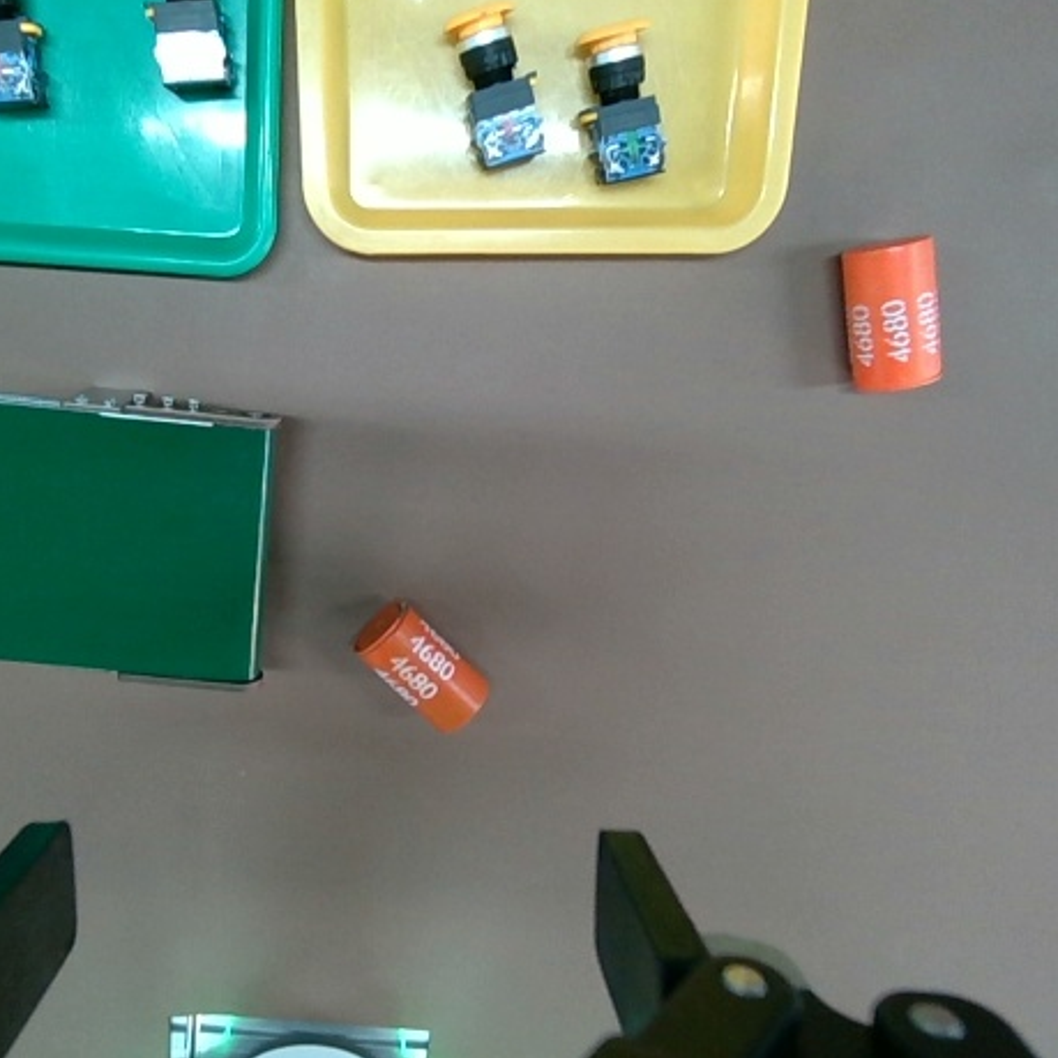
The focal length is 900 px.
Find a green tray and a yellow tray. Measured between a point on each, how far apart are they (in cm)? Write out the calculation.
Green tray: at (40, 227), depth ≈ 50.5 cm
Yellow tray: at (547, 222), depth ≈ 49.9 cm
Gap across the image ≈ 28.7 cm
Depth gap = 50.5 - 49.9 = 0.6 cm
Distance = √(gap across the image² + depth gap²) = √(28.7² + 0.6²) = 28.7 cm
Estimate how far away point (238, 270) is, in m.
0.50
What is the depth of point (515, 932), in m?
0.65
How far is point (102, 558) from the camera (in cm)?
49.3
